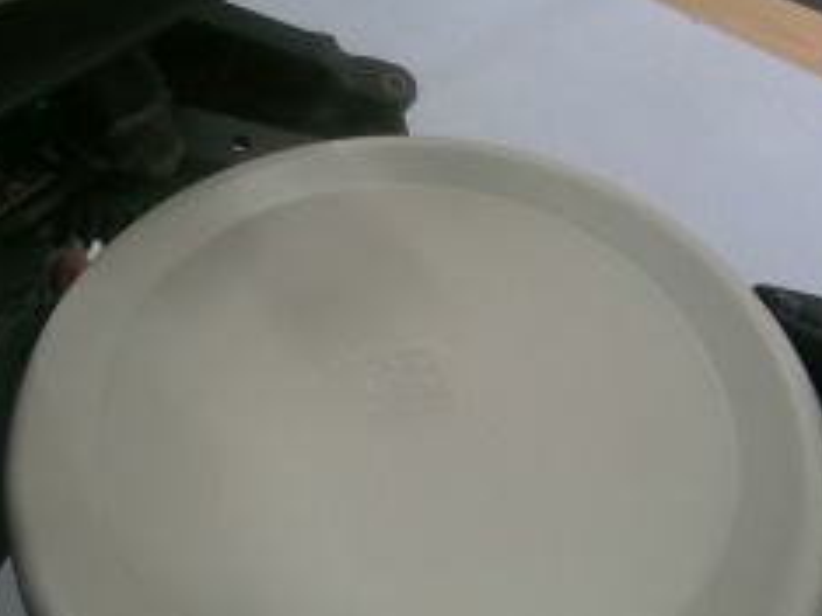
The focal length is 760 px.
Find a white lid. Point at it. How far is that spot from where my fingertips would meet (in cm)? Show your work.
Where the fingertips would meet: at (384, 320), depth ≈ 11.2 cm
White lid: at (424, 460), depth ≈ 7.0 cm
Forward = object depth - fingertip depth = 7.0 - 11.2 = -4.2 cm
Right of the fingertips ≈ 0.0 cm
Down from the fingertips ≈ 1.0 cm
Total distance = √(forward² + right² + down²) = √((-4.2)² + 0.0² + 1.0²) = 4.3 cm
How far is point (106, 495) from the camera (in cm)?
6.7
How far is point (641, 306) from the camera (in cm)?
8.1
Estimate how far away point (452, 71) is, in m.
0.415
